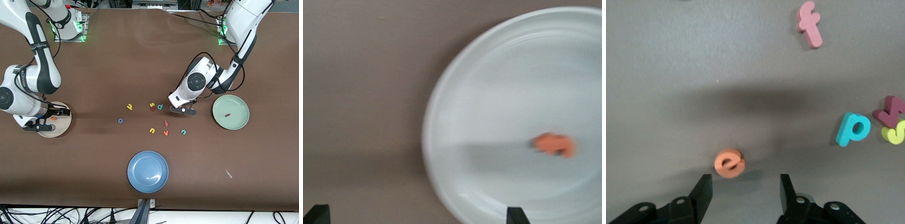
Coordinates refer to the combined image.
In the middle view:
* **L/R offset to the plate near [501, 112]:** 6.0cm right
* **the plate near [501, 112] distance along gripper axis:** 8.4cm
